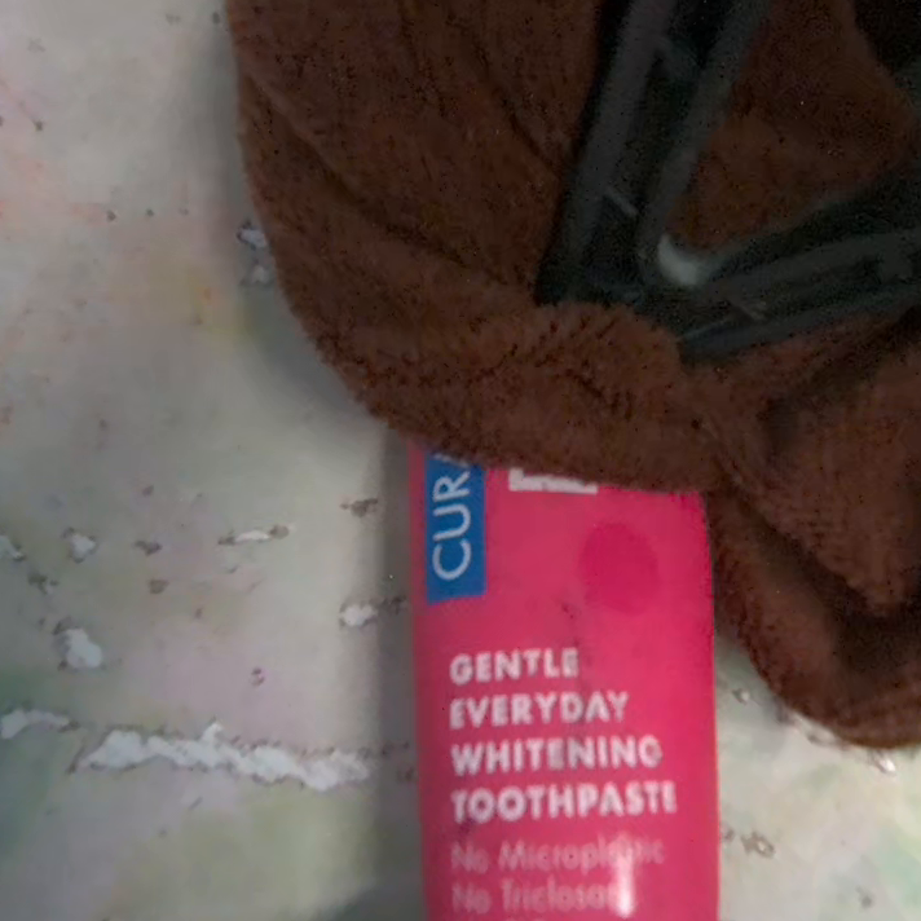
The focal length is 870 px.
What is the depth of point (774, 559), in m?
0.091
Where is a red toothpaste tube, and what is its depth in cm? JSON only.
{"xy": [567, 692], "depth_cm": 8.2}
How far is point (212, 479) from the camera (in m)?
0.104
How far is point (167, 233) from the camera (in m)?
0.110
